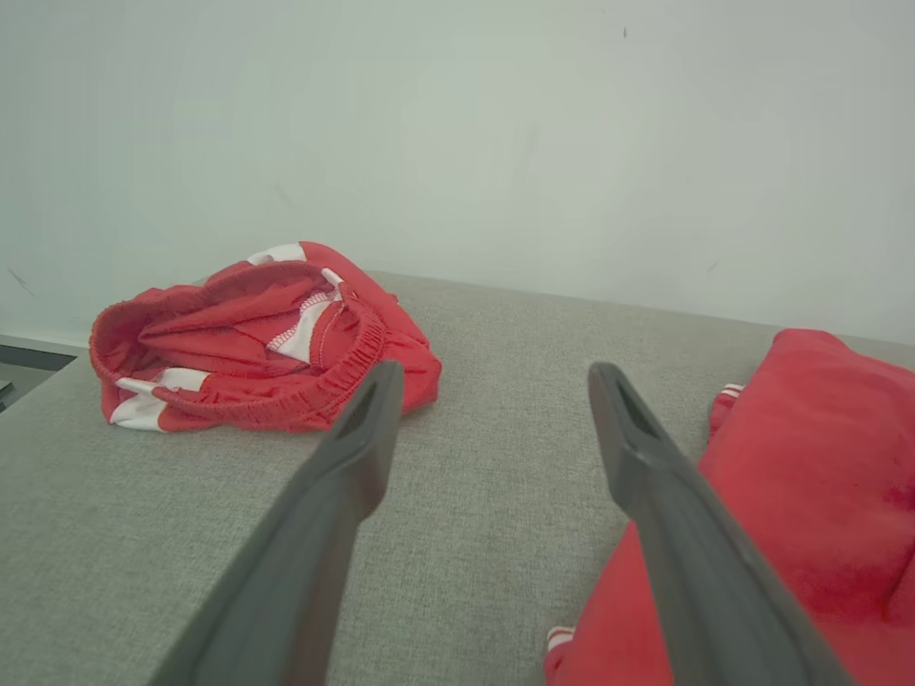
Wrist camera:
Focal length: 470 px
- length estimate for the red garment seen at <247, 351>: 172 mm.
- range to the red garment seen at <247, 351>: 284 mm.
